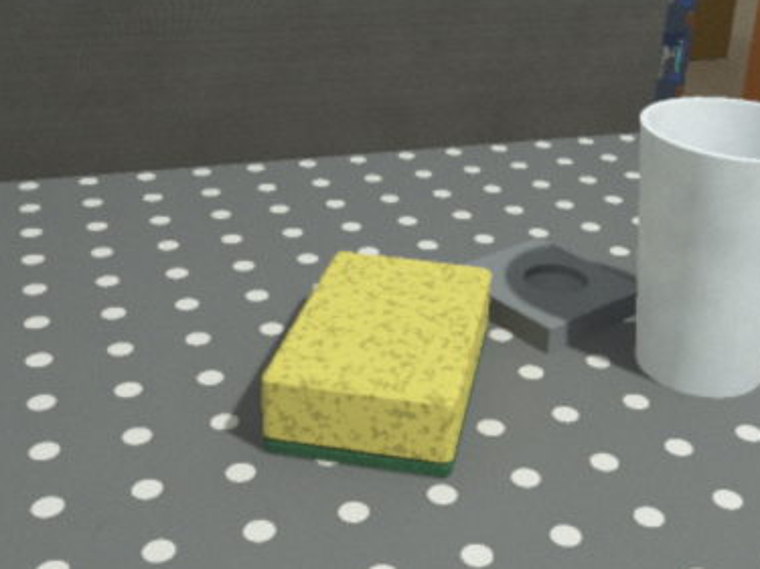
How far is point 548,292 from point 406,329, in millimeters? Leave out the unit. 115
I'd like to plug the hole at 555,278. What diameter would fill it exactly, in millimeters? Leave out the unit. 33
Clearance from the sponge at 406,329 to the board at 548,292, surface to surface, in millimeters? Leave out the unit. 11
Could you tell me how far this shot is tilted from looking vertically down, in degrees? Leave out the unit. 62
